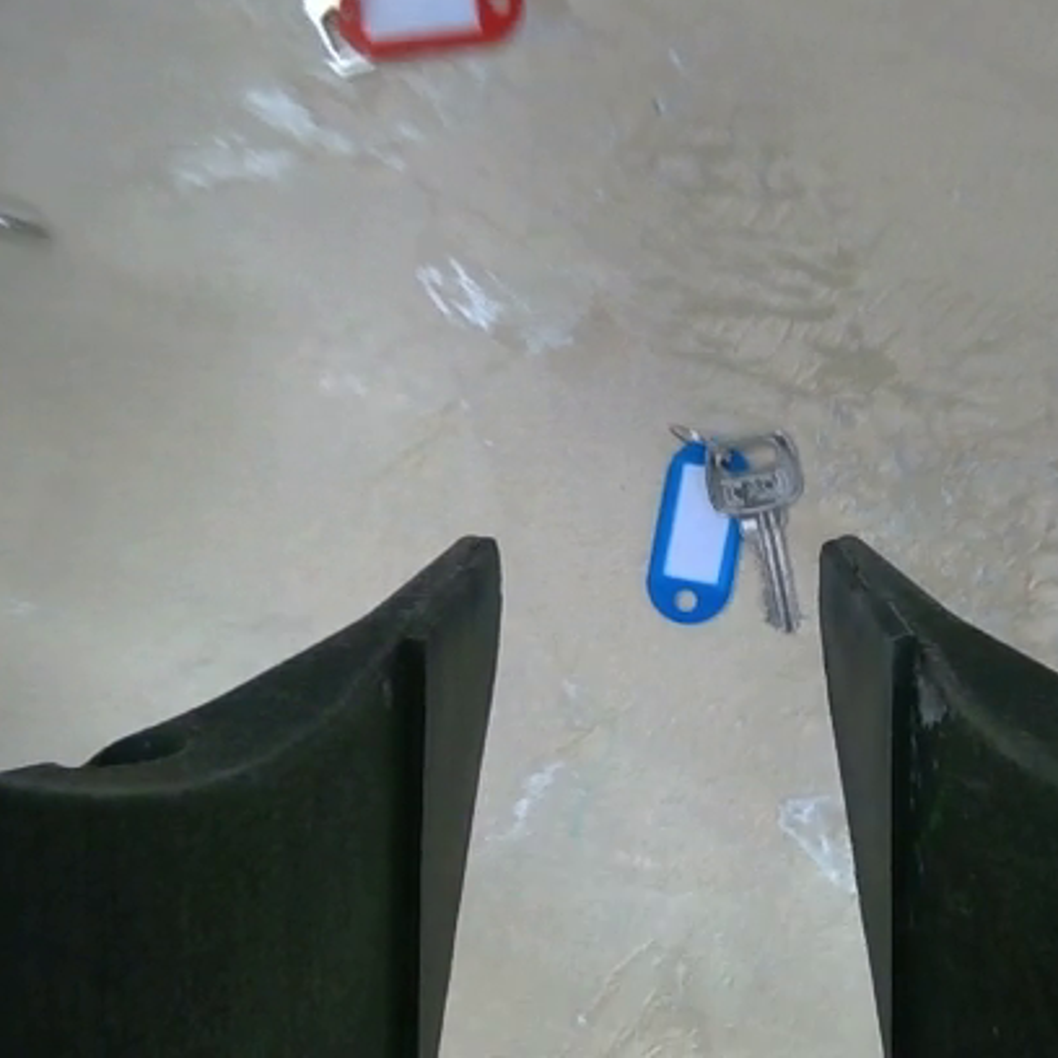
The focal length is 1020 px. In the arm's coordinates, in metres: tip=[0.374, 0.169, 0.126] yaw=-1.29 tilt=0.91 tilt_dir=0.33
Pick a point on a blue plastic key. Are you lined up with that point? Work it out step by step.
Blue plastic key: at (693, 551)
Spot straight below the gripper: (696, 514)
Offset right in the picture ≈ -0.001 m
Offset up in the picture ≈ -0.009 m
Picture right, in the arm's axes = (cos(yaw), sin(yaw)) = (cos(-1.29), sin(-1.29)) = (0.277, -0.961)
Picture up, in the arm's axes = (-sin(yaw), cos(yaw)) = (0.961, 0.277)
Move = offset right × picture right + offset up × picture up = -0.001 × (0.277, -0.961) + (-0.009) × (0.961, 0.277) = (-0.009, -0.002) m
Goal = tip + move = (0.374, 0.169) + (-0.009, -0.002) = (0.365, 0.167) m
Distance to move = √((-0.009)² + (-0.002)²) = 0.009 m
Lined up (within 0.02 m)? 0.009 < 0.02, so yes
